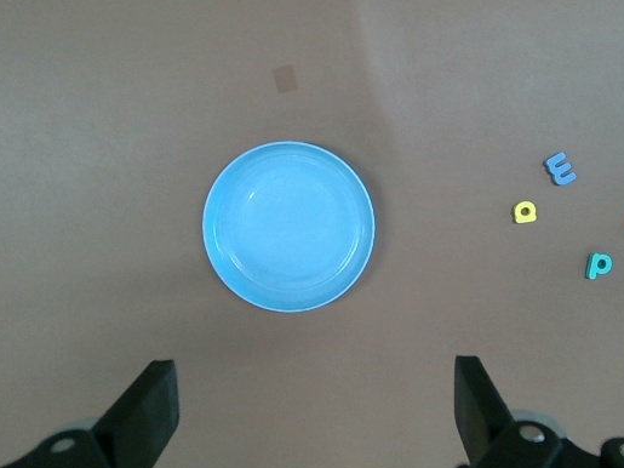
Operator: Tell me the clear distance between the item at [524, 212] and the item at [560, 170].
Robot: 36 mm
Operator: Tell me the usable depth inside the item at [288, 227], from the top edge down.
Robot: 19 mm
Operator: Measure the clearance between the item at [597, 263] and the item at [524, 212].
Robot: 78 mm
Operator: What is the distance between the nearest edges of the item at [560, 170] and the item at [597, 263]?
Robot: 88 mm
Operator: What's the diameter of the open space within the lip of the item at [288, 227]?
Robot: 187 mm
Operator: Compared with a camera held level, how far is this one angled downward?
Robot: 79°
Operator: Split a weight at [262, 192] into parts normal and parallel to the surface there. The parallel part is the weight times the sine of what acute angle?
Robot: 3°
